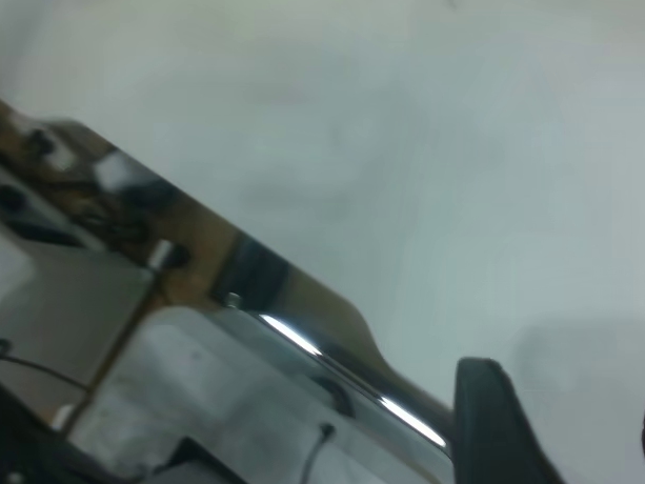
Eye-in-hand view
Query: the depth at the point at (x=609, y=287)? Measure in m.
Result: It's 0.443 m away.
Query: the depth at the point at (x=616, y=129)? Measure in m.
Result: It's 0.453 m away.
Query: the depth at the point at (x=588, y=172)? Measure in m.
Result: It's 0.455 m away.
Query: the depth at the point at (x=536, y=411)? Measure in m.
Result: It's 0.448 m away.
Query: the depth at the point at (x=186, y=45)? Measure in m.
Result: It's 0.566 m away.
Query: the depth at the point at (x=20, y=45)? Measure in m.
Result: It's 0.623 m away.
